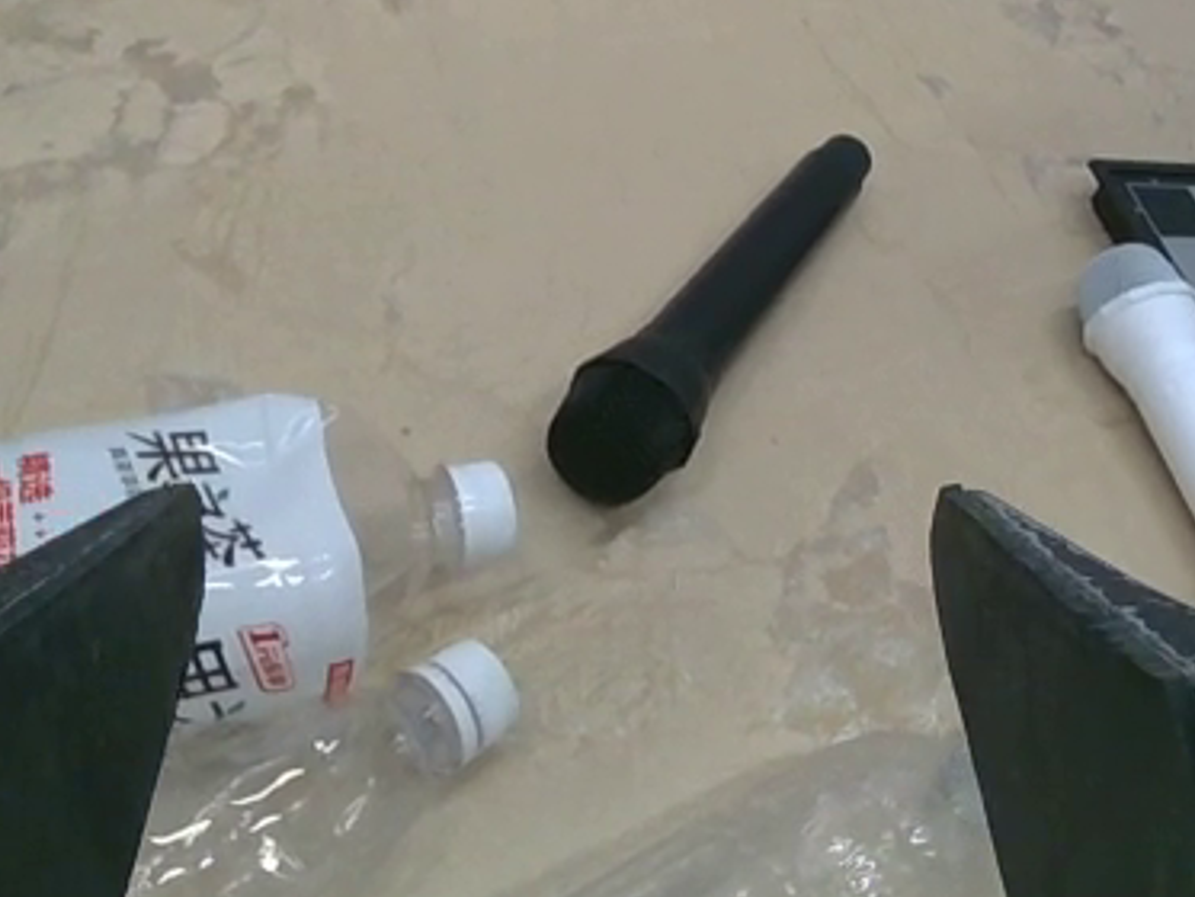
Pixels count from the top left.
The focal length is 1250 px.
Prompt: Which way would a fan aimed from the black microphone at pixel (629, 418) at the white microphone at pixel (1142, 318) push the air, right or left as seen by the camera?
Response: right

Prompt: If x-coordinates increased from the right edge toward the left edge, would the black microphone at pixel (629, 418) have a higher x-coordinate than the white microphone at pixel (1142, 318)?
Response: yes

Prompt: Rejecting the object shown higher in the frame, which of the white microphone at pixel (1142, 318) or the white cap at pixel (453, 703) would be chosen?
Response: the white cap

